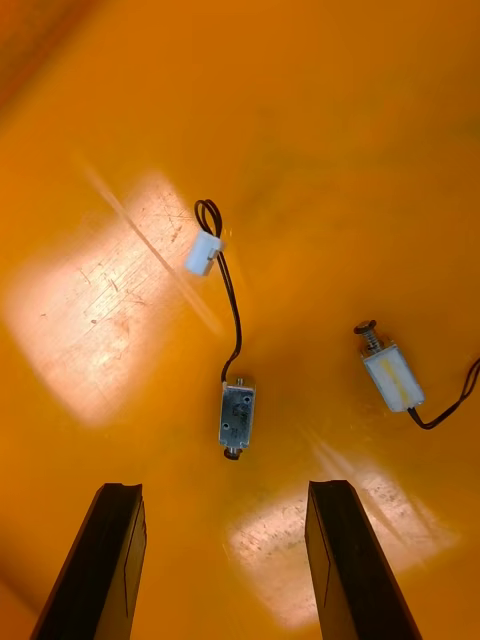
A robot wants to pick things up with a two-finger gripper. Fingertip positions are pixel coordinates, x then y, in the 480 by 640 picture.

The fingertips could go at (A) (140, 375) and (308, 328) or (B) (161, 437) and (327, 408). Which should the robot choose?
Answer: B

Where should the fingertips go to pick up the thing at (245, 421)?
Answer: [[193, 411], [286, 419]]

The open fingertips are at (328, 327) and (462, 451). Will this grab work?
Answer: No

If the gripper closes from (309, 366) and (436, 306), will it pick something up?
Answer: Yes

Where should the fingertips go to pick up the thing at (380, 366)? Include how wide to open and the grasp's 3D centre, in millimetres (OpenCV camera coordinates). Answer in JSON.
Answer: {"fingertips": [[343, 402], [442, 352]], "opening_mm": 34, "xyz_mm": [52, 22, 125]}

